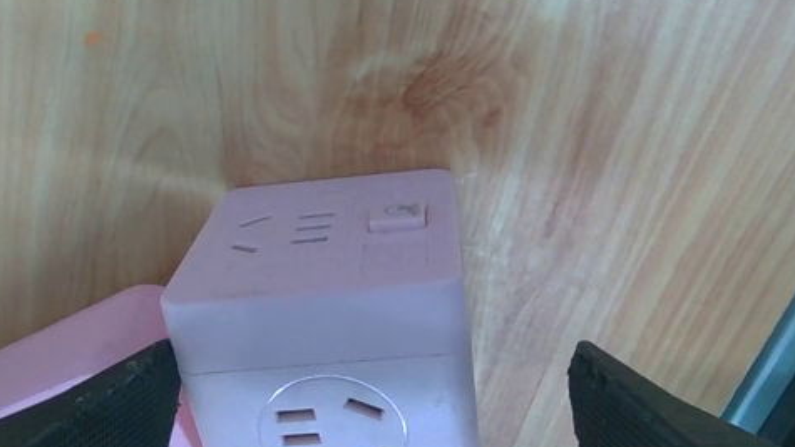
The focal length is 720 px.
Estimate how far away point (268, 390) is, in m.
0.141
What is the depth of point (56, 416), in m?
0.103
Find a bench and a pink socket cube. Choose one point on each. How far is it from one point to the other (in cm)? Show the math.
Bench: pixel (35, 71), depth ≈ 17.4 cm
Pink socket cube: pixel (328, 355), depth ≈ 13.7 cm
Offset in the image plane ≈ 9.9 cm
Depth offset = 17.4 − 13.7 = 3.7 cm
Straight-line distance = √(offset in the image plane² + depth offset²) = √(9.9² + 3.7²) = 10.6 cm
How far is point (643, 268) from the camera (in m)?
0.196
